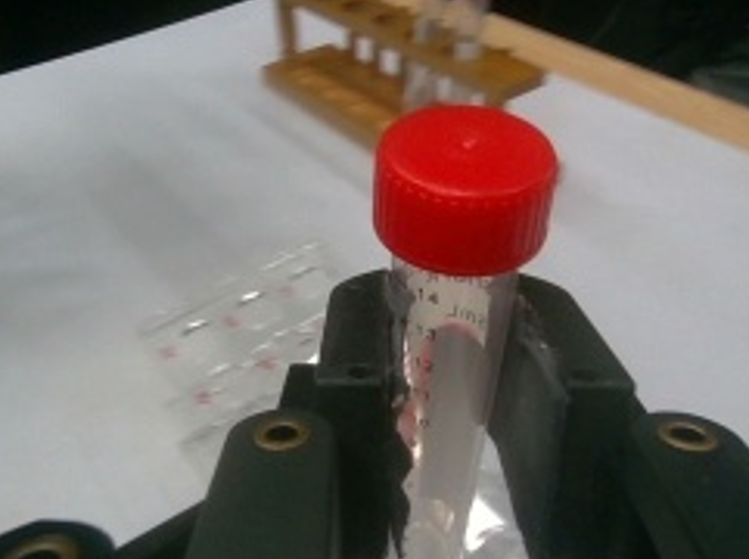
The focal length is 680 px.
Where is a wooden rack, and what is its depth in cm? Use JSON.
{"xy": [343, 79], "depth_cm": 50.2}
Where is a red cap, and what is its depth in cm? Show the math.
Pixel: (464, 159)
Opposite edges: (378, 184), (551, 196)
Span in the image = sqrt((551 - 378)^2 + (196 - 184)^2) = 173 px
Actual span: about 1.6 cm
Depth = focal length * actual span / span in the image = 680 * 1.6 / 173 = 6.3 cm
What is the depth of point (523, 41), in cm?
62.6
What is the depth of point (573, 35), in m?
1.66
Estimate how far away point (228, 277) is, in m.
0.36
